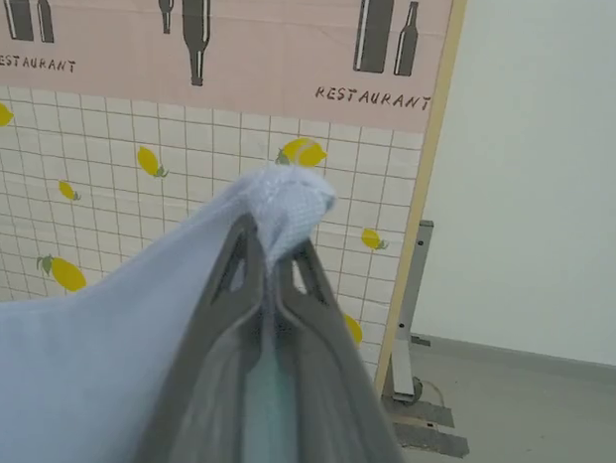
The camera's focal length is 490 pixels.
**Question:** How far is the spot at pixel (426,68) to the spot at pixel (436,14), in mm? Answer in a sentence.
**Answer:** I get 74 mm.

**Question:** The spot at pixel (446,140) — depth, in mm? Tell me briefly.
**Answer:** 936 mm from the camera.

**Question:** I'd like the distance from the camera to the spot at pixel (426,68). (in mm) Tell me briefly.
**Answer:** Around 709 mm.

**Question:** Please estimate how far the spot at pixel (486,34) lies from the spot at pixel (558,408). (in mm) Tell me briefly.
**Answer:** Roughly 792 mm.

